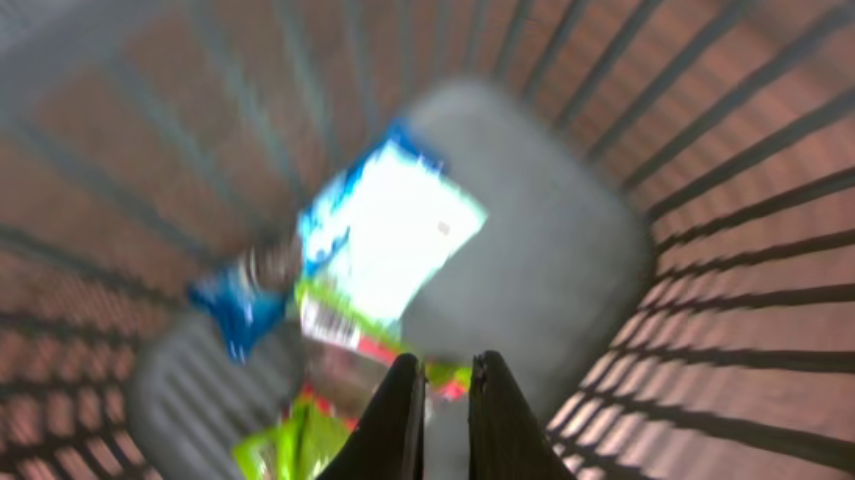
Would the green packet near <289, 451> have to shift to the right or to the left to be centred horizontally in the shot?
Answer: right
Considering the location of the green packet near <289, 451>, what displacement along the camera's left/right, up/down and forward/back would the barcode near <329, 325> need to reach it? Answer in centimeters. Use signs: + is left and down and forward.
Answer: [1.8, 6.8, -2.2]
